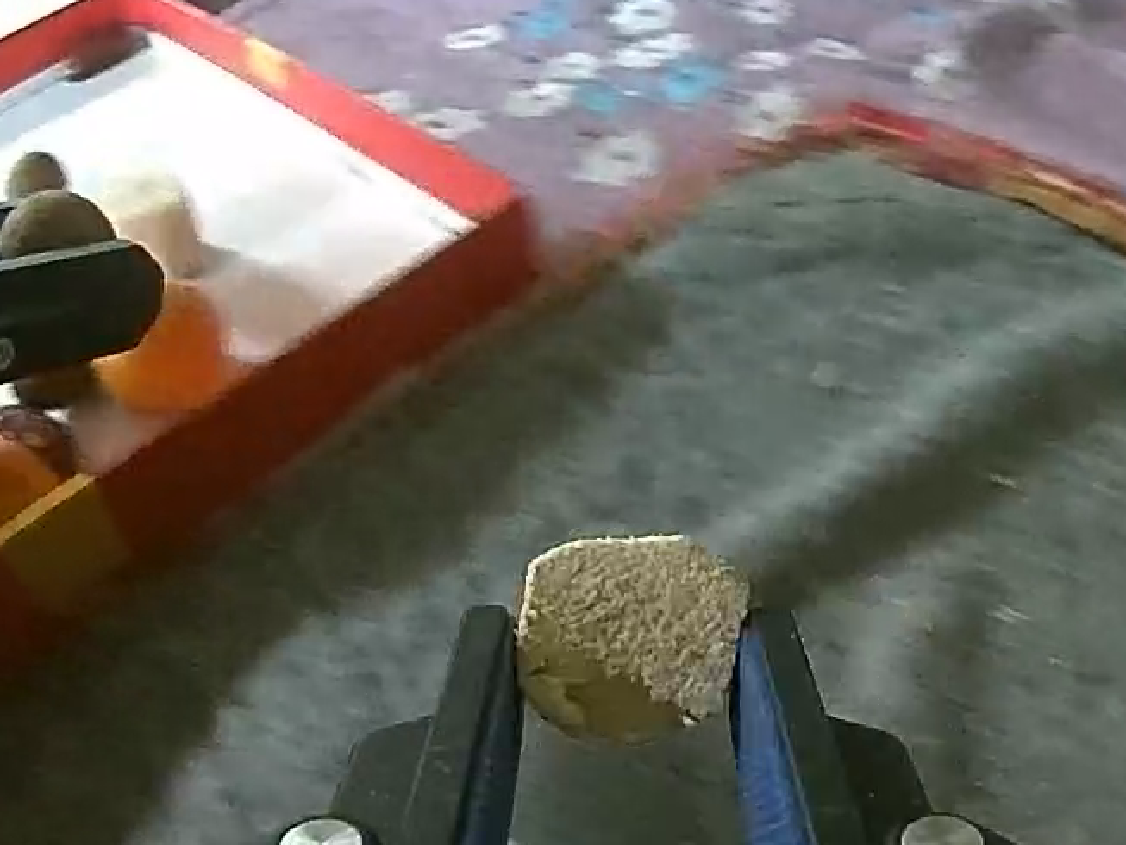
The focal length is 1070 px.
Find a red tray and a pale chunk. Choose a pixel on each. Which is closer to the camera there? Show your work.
Red tray: pixel (321, 383), depth ~ 23.2 cm
Pale chunk: pixel (633, 640), depth ~ 11.5 cm
Compare the depths: 11.5 < 23.2
Closer: pale chunk
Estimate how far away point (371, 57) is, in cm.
37.1
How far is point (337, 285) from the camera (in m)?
0.276
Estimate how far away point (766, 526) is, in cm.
20.8
